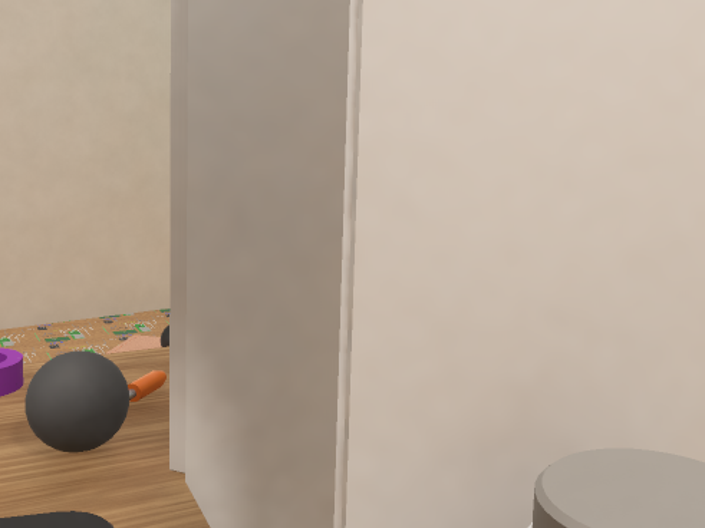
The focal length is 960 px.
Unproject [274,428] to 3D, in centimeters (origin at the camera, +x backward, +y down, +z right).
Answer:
(-37.1, 6.2, -2.9)

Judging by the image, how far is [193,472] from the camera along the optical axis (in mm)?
506

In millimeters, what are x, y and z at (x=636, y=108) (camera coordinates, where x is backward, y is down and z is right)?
(-324, -54, 98)

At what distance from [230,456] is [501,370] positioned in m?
0.159

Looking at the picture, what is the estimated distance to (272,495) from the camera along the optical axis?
1.241ft

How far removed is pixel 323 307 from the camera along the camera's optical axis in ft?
1.032

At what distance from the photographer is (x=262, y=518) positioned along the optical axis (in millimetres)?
393

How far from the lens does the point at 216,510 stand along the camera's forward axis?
463mm

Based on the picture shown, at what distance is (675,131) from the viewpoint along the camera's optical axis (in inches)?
13.10

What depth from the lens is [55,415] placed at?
52.9cm

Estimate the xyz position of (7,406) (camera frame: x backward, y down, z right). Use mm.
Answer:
(-624, 90, -219)

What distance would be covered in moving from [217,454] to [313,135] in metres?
0.199

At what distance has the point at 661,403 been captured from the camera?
356 mm

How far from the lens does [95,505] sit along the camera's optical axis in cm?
49.5
